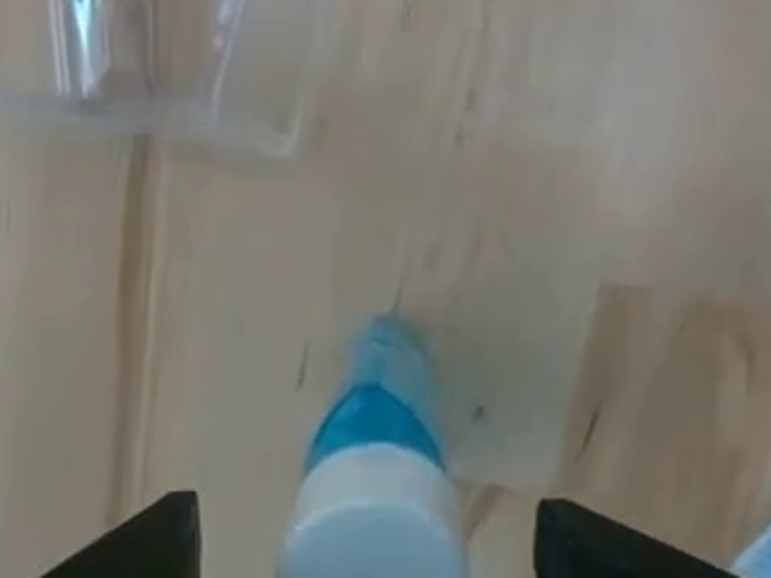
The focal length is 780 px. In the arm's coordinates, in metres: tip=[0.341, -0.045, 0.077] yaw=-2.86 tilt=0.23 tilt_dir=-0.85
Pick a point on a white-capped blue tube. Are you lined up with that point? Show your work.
White-capped blue tube: pixel (369, 564)
Going straight down, the gripper lands at: (370, 529)
Error right in the image: about 0.000 m
Error up in the image: about 0.000 m
Image right, in the arm's axes = (cos(yaw), sin(yaw)) = (cos(-2.86), sin(-2.86)) = (-0.961, -0.278)
Image up, in the arm's axes = (-sin(yaw), cos(yaw)) = (0.278, -0.961)
Move = error right * image right + error up * image up = 0.000 * (-0.961, -0.278) + 0.000 * (0.278, -0.961) = (0.000, 0.000) m
New position = tip + move = (0.341, -0.045) + (0.000, 0.000) = (0.341, -0.045) m
Distance to move = sqrt(0.000^2 + 0.000^2) = 0.000 m
Lined up (within 0.02 m)? 0.000 < 0.02, so yes
